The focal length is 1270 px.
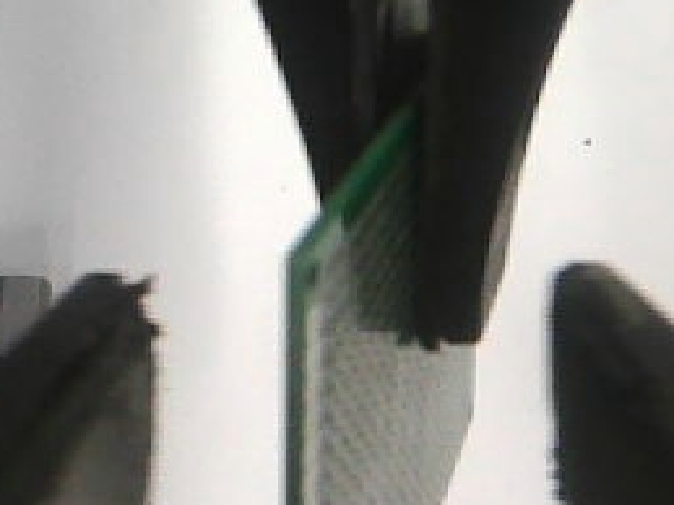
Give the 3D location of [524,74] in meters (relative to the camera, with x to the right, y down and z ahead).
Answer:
(0.016, -0.015, 0.108)

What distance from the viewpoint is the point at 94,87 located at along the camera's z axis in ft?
1.027

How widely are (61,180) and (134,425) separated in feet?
0.657

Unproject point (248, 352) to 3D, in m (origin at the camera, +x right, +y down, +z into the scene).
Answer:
(-0.021, 0.023, 0.305)

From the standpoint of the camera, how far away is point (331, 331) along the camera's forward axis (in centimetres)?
9.1

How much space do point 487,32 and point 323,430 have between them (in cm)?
3.6

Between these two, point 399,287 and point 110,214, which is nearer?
point 399,287

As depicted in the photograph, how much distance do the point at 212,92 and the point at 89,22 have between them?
0.036 metres

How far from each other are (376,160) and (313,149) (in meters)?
0.019

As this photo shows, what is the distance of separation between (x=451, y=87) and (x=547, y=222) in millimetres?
209

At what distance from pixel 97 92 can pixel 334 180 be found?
0.206 metres

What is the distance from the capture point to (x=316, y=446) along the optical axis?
92 mm

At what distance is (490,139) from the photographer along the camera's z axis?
0.112 metres

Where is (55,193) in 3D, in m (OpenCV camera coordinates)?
(-0.067, -0.014, 0.308)

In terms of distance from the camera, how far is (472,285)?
12.3cm

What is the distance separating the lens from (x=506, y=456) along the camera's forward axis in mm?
305

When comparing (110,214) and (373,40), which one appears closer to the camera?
(373,40)

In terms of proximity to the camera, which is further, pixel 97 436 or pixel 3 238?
pixel 3 238

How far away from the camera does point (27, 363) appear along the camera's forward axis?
0.105 metres

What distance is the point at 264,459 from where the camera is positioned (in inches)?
11.84

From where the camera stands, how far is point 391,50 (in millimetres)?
113
